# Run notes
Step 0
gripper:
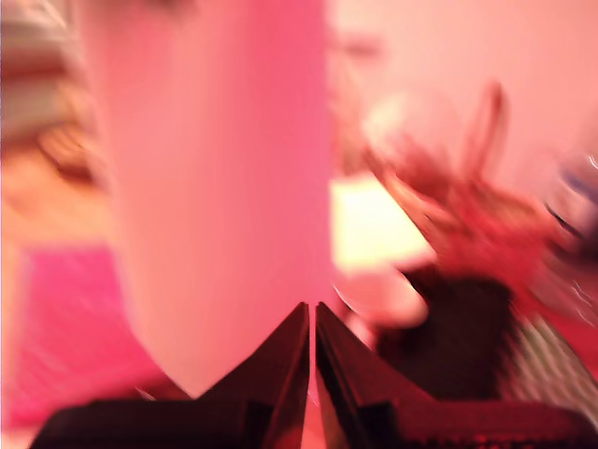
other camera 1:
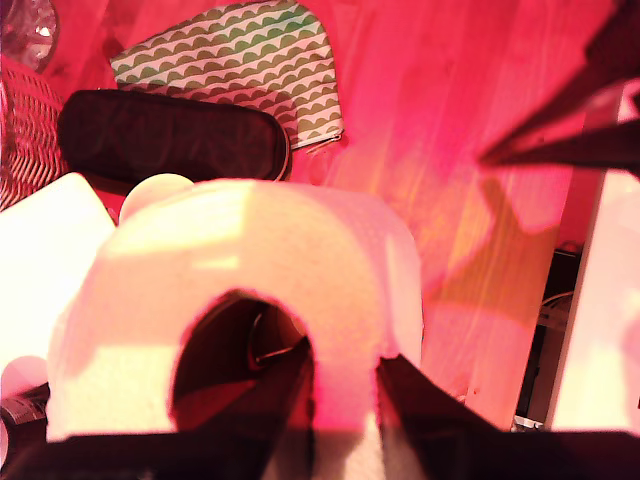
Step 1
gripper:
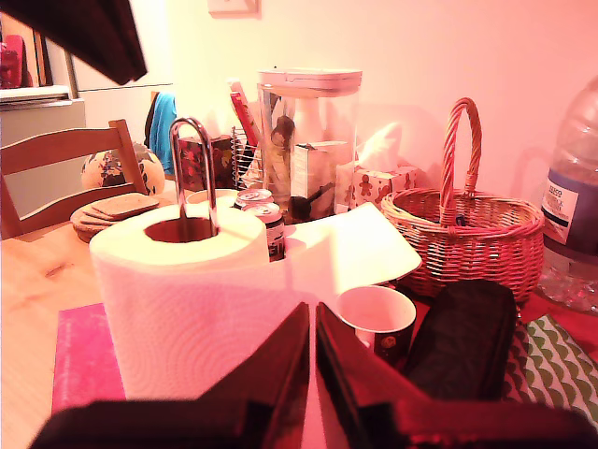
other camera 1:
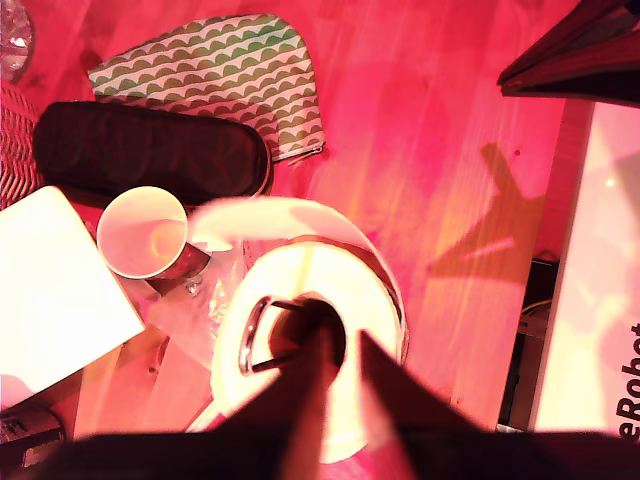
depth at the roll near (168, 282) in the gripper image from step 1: 21.0 cm
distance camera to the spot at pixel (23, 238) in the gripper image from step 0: 51.1 cm
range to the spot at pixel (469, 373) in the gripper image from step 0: 35.0 cm
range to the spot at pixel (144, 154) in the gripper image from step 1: 126.1 cm
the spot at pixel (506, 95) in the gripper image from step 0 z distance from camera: 63.8 cm
